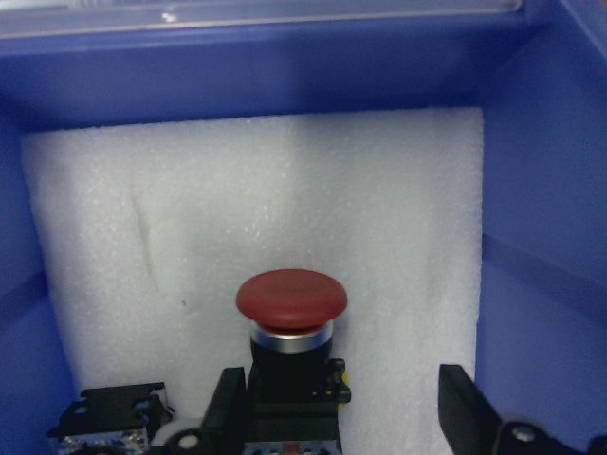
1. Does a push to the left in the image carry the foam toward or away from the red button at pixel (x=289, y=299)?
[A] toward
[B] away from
[B]
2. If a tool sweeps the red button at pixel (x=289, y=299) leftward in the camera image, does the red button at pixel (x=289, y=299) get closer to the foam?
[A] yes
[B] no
[A]
